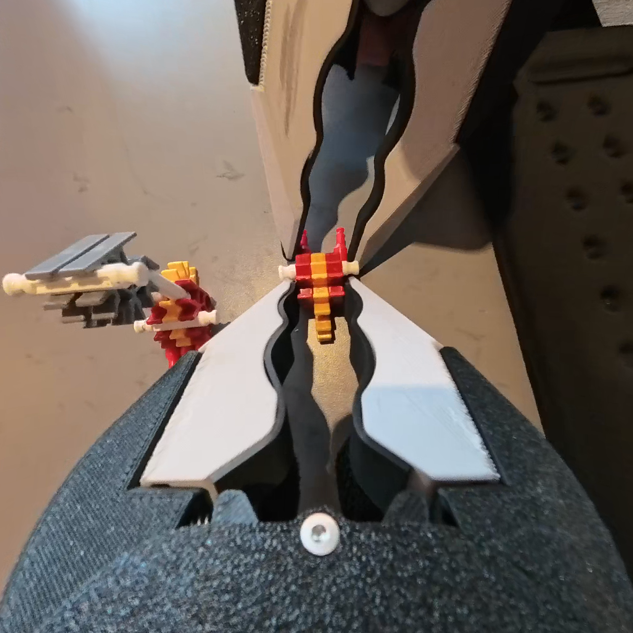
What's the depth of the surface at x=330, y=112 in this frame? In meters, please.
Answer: 0.17 meters
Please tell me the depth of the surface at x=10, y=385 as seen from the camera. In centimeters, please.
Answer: 15 centimeters
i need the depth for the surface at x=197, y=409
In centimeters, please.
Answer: 8 centimeters
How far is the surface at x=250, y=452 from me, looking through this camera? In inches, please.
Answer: 3 inches
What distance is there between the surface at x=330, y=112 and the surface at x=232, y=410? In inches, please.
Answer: 6 inches
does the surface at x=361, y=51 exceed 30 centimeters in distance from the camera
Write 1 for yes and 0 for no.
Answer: 0
